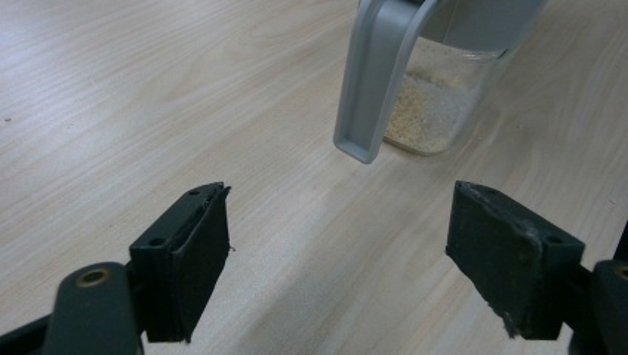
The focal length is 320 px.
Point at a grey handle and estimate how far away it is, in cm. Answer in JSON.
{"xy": [391, 19], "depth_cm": 10.9}
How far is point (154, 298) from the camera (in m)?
0.065
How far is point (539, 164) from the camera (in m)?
0.183
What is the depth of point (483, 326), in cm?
13.3
